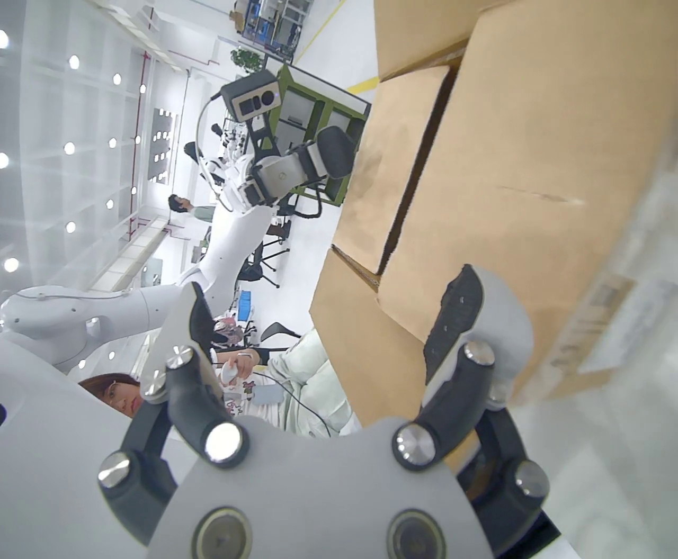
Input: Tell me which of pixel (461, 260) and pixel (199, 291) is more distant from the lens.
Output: pixel (461, 260)
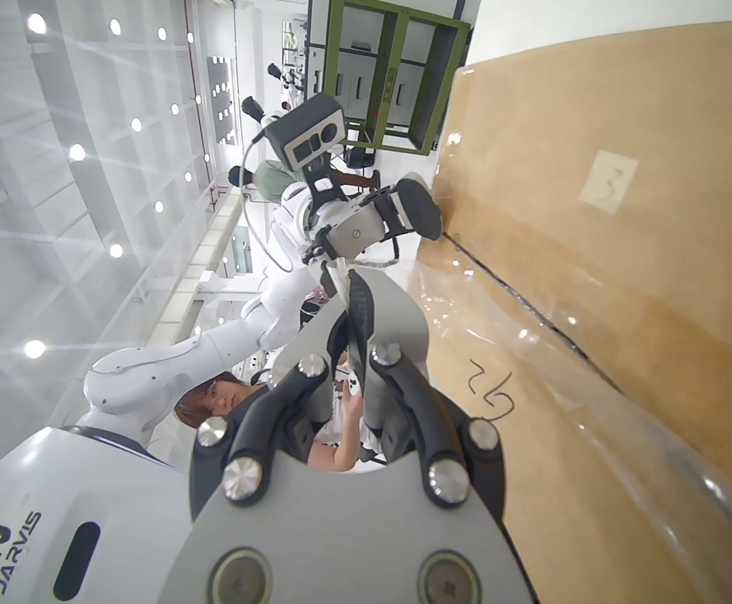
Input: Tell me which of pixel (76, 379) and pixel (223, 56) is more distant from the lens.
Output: pixel (223, 56)
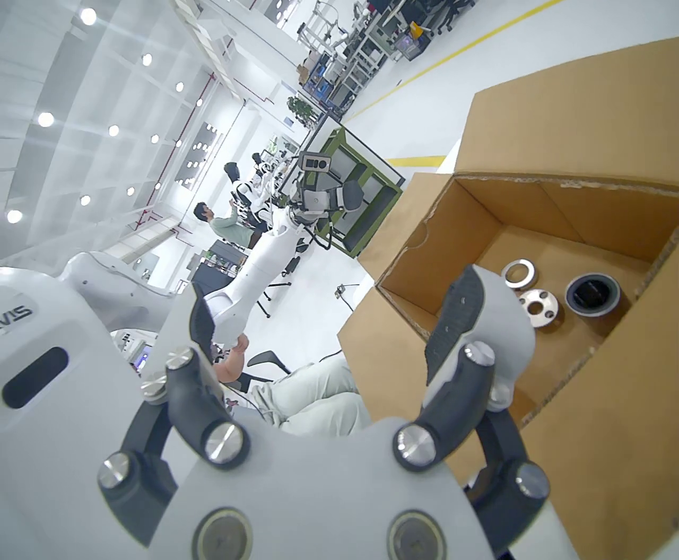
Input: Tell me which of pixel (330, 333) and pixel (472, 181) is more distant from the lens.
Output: pixel (330, 333)
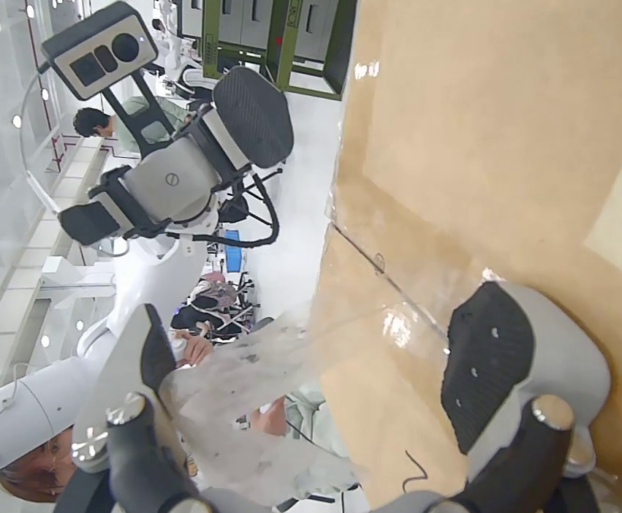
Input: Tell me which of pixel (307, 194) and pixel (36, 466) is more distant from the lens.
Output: pixel (307, 194)
